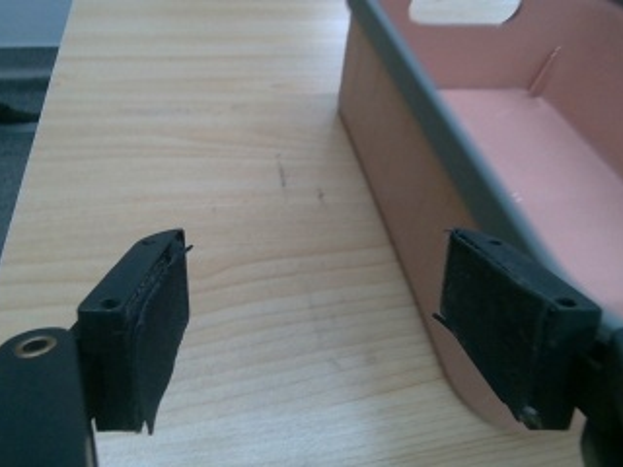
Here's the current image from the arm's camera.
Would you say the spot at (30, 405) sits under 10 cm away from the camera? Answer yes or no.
Yes
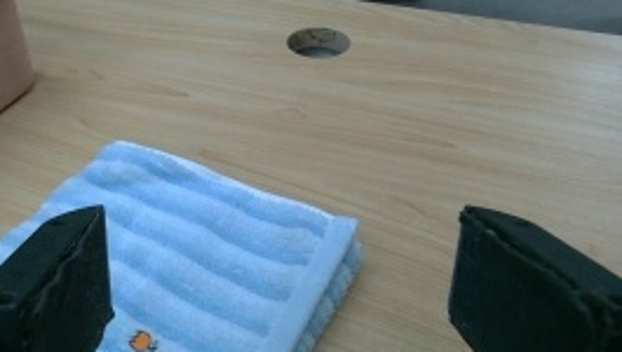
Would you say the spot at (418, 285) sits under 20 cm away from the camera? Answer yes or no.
No
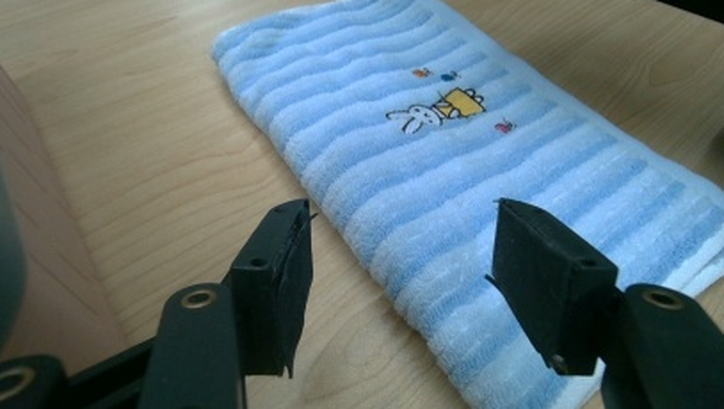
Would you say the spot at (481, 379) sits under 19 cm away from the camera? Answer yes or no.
Yes
